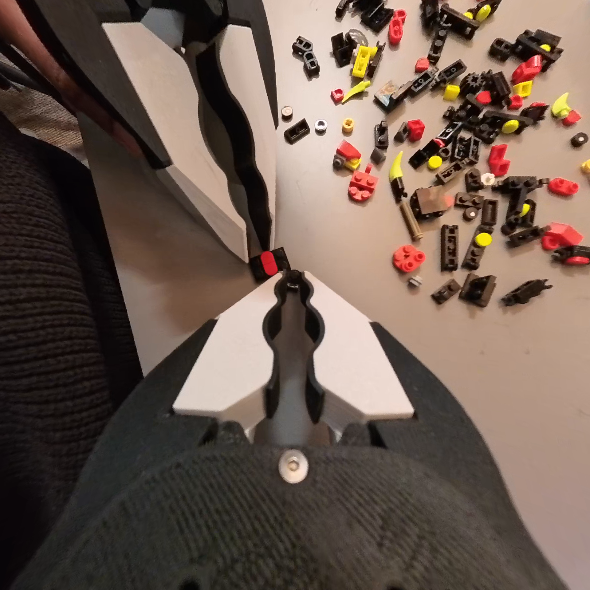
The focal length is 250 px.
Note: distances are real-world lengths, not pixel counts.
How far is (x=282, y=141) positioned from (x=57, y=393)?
190mm

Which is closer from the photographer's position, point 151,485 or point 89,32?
point 151,485

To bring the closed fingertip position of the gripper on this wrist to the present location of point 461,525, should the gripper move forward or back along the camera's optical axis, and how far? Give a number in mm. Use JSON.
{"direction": "back", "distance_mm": 110}

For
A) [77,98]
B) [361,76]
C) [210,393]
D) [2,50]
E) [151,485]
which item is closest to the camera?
[151,485]

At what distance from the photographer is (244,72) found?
0.372 ft

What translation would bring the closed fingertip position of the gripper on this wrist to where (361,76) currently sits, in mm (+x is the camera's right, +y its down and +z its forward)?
(45, -134, 15)

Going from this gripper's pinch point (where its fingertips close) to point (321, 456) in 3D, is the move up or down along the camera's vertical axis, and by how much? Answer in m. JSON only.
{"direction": "down", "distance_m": 0.048}

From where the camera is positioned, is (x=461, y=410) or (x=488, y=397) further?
(x=488, y=397)

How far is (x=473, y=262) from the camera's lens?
0.504 ft

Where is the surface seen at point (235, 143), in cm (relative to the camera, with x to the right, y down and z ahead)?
(-3.1, -8.0, 13.0)

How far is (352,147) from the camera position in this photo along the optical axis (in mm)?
157

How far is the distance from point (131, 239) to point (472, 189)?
22.7 centimetres

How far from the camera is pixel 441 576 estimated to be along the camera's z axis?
0.038m

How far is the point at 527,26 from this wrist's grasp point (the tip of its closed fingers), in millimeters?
235

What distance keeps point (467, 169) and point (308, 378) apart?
0.176m

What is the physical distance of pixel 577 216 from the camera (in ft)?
0.509

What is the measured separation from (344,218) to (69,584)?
0.558ft

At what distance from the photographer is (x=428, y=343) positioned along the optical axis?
151mm

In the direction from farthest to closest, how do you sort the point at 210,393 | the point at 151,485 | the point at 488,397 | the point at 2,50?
the point at 2,50
the point at 488,397
the point at 210,393
the point at 151,485

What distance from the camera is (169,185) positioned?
110 millimetres

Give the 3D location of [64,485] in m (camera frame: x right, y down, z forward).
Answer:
(-0.107, 0.089, 0.115)

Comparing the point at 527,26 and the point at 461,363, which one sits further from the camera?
the point at 527,26

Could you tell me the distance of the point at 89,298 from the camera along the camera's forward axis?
0.151m

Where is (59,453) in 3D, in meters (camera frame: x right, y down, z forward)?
(-0.108, 0.073, 0.114)

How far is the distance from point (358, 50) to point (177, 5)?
119 mm

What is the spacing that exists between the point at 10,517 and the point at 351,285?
19.3 cm

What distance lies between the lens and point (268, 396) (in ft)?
0.234
